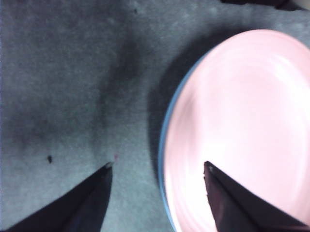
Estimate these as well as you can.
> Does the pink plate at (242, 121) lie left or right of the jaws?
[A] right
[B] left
[A] right
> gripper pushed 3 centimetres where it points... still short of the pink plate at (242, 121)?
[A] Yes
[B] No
[A] Yes
